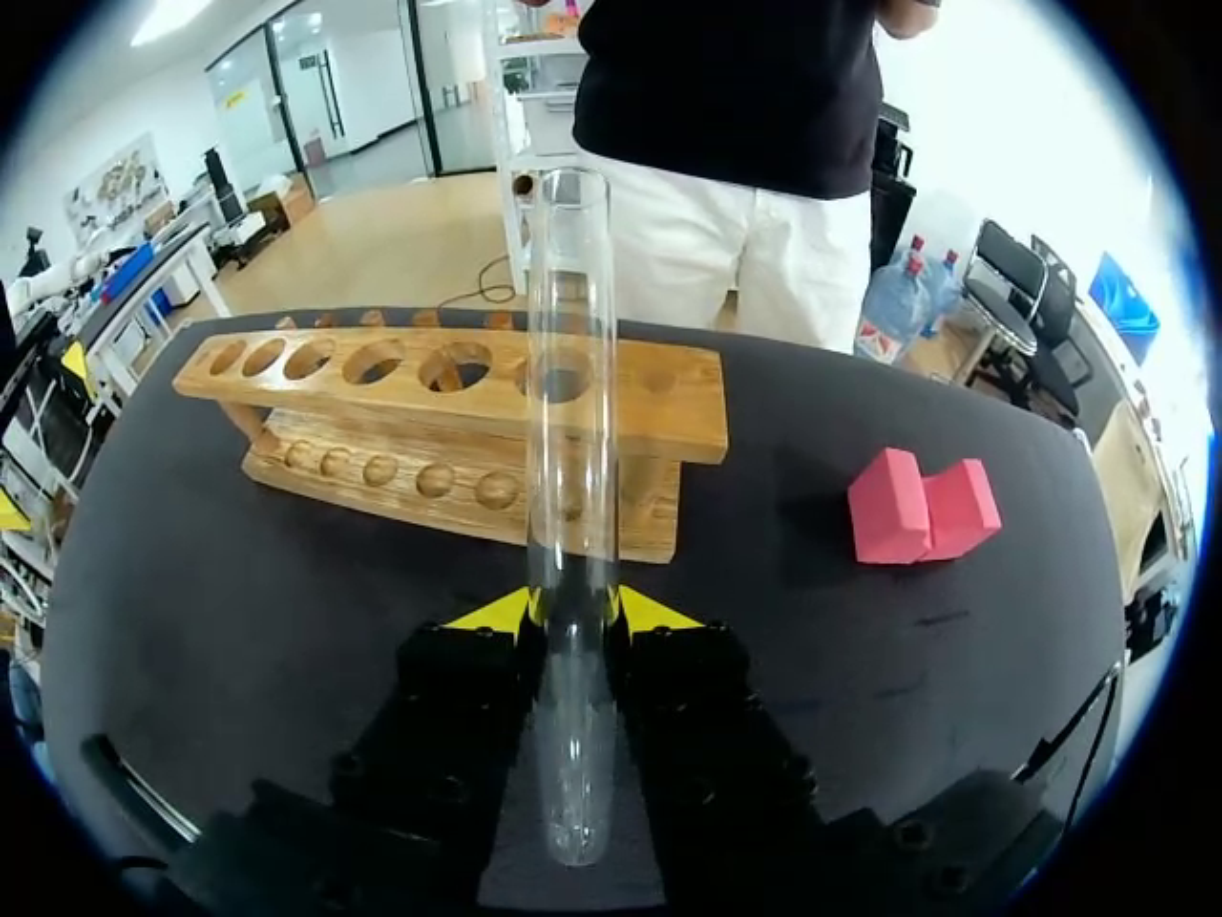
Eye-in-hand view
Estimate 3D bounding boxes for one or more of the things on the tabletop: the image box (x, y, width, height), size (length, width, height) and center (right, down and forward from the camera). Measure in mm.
1. pink block: [848, 449, 84, 115]; [49, 31, 39]; [130, 30, 156] mm

